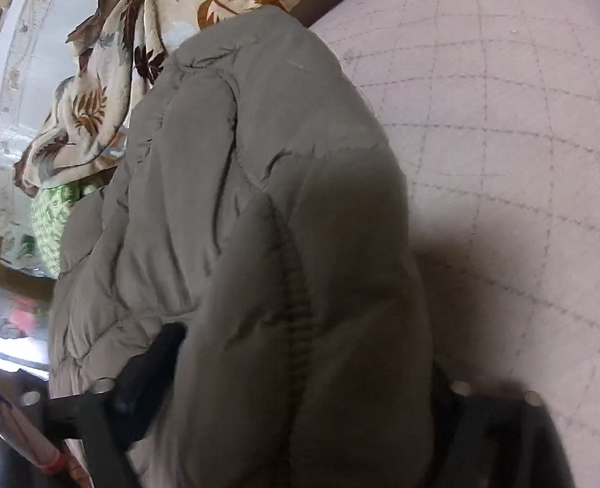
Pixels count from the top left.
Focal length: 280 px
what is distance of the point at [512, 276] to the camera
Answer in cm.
The point at [512, 276] has a depth from the camera of 8.6 cm.
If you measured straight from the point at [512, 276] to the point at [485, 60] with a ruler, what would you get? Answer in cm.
The distance from the point at [512, 276] to the point at [485, 60] is 11.9 cm.
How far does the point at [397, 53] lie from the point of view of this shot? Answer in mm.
The point at [397, 53] is at a depth of 158 mm.
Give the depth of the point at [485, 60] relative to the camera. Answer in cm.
Measured from the camera, the point at [485, 60] is 10.8 cm away.
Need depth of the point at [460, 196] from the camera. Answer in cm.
The camera sees the point at [460, 196] at a depth of 11.0 cm.
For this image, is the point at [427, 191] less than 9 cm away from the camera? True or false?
false
